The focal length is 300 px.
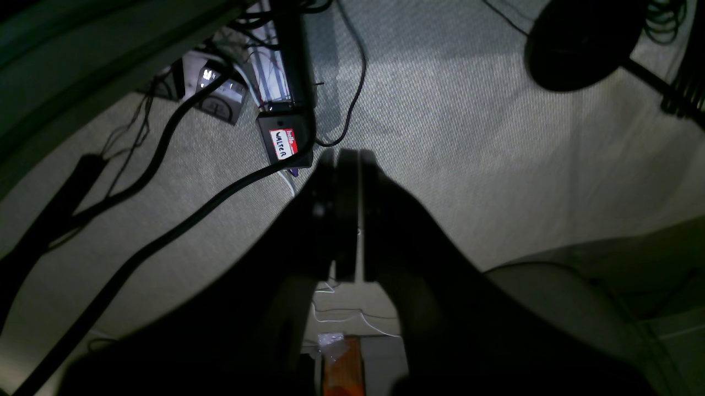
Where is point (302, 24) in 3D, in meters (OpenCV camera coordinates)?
(-0.089, -0.301, 0.519)

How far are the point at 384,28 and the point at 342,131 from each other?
0.742 feet

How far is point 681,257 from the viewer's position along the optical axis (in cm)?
106.0

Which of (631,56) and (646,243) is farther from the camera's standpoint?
(646,243)

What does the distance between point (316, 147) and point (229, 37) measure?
10.88 inches

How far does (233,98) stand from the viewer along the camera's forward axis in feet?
2.003

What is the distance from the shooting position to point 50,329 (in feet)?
4.092

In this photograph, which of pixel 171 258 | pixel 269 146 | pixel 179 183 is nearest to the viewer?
pixel 269 146

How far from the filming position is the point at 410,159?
2.434 ft

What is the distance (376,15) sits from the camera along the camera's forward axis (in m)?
0.538

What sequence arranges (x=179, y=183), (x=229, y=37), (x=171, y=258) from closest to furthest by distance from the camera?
(x=229, y=37) → (x=179, y=183) → (x=171, y=258)

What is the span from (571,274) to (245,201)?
3.597 ft

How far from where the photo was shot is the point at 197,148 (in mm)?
723

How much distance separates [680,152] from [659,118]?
6.21 inches

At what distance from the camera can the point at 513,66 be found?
0.601 metres

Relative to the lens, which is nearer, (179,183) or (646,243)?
(179,183)

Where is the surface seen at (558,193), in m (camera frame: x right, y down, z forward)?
(0.566, -0.013, 0.831)

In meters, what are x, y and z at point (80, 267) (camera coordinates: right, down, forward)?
(-0.917, 0.233, 1.004)

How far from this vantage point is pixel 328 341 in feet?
4.478

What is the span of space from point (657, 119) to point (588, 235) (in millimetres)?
400

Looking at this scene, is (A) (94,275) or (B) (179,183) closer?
(B) (179,183)

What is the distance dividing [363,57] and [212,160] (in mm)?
440

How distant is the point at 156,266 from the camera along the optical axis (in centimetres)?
101.2
